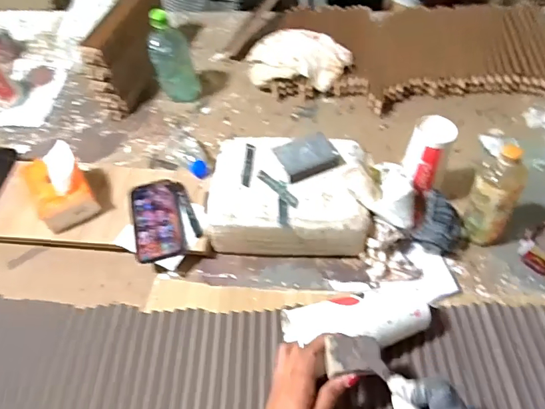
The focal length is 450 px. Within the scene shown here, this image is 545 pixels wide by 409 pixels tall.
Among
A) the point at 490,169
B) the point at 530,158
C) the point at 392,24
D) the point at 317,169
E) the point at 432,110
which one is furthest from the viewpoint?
the point at 392,24

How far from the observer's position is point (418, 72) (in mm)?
1035

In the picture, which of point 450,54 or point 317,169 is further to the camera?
point 450,54

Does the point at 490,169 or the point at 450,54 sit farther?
the point at 450,54

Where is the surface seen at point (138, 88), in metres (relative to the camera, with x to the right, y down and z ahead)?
(-0.306, -0.265, 1.047)

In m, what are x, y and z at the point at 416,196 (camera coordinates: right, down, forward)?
(0.254, -0.013, 0.769)

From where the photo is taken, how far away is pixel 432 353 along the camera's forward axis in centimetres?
55.8

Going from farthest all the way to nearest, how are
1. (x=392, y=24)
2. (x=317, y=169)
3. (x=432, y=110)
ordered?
1. (x=392, y=24)
2. (x=432, y=110)
3. (x=317, y=169)

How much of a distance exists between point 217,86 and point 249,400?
2.537 feet

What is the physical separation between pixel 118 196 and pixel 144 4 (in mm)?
446

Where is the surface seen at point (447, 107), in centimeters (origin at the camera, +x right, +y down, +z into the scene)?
(40.3, -22.3, 100.2)

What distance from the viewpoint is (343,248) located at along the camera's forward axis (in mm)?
732

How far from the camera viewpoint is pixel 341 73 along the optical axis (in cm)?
99.6

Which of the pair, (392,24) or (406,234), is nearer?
(406,234)

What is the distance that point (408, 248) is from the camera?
78.9 centimetres

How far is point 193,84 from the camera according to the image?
104.3 centimetres

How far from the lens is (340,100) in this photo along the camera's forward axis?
1.04m

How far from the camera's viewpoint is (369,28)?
3.666ft

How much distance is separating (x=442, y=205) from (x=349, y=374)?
1.314 ft

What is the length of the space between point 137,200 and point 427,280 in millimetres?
531

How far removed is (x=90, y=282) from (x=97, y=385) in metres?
0.26

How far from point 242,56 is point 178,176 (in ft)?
1.35

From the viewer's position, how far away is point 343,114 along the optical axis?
996mm
